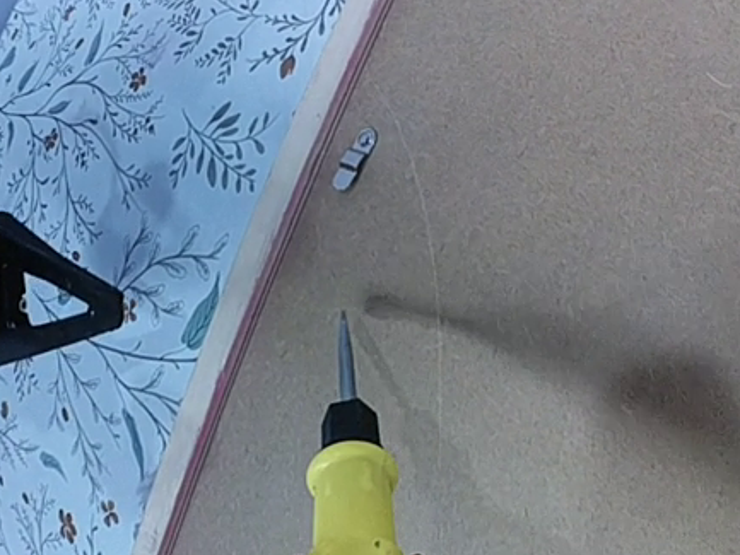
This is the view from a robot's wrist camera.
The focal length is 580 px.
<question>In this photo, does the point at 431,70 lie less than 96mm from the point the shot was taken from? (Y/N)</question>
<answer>N</answer>
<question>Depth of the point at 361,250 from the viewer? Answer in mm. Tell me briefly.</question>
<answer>Along the camera's viewing axis, the point at 361,250 is 190mm out.</answer>
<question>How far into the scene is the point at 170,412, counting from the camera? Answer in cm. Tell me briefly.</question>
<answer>The camera sees the point at 170,412 at a depth of 24.1cm.</answer>
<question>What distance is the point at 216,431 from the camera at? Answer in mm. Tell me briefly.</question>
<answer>The estimated depth of the point at 216,431 from the camera is 209mm.</answer>
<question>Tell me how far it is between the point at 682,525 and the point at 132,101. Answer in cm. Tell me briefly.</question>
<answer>The point at 682,525 and the point at 132,101 are 30.9cm apart.</answer>
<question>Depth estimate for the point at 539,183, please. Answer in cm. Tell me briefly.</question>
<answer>Along the camera's viewing axis, the point at 539,183 is 16.4cm out.</answer>
